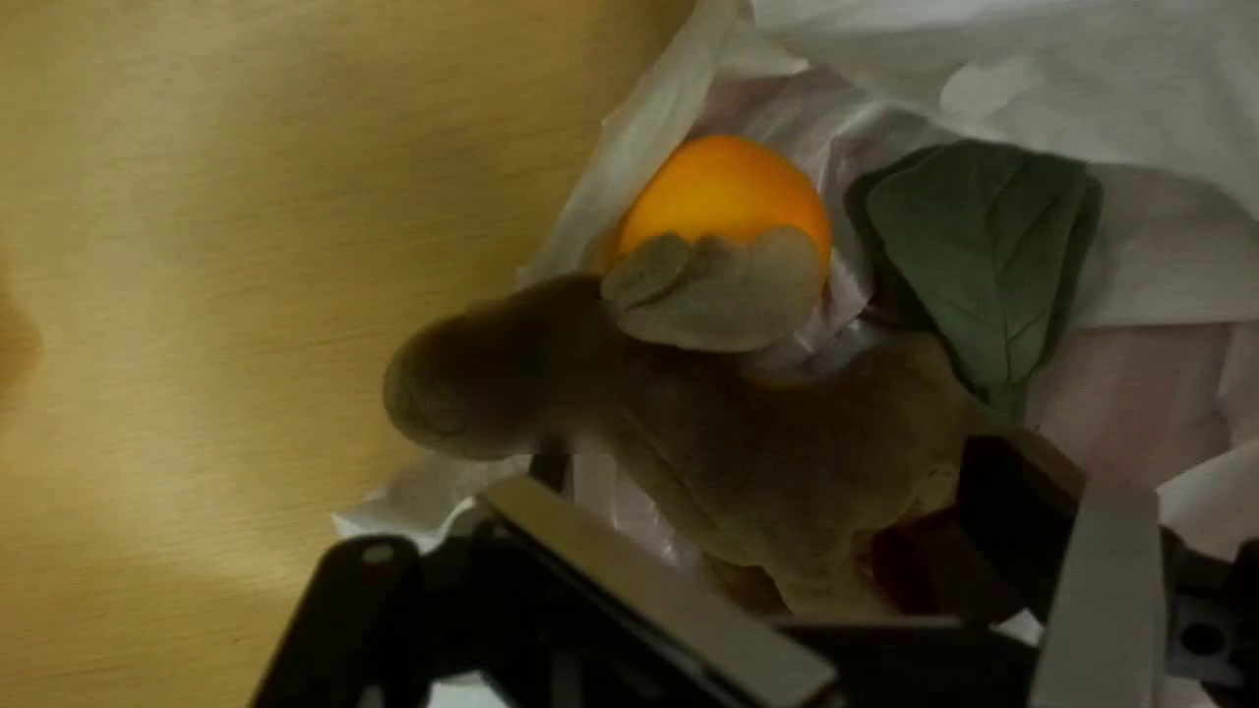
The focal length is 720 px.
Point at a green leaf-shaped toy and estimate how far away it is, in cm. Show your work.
Pixel: (989, 257)
Edges: (852, 222), (1071, 299)
Size in the image = sqrt((1071 - 852)^2 + (299 - 222)^2) = 232 px
Actual size: about 8.1 cm
Distance = focal length * actual size / size in the image = 720 * 8.1 / 232 = 25.1 cm
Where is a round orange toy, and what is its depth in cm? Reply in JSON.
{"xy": [727, 192], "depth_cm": 23.3}
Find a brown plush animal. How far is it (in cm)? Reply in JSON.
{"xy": [777, 432], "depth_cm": 22.0}
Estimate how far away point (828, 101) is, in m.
0.261
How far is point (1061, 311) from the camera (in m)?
0.258
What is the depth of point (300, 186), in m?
0.295
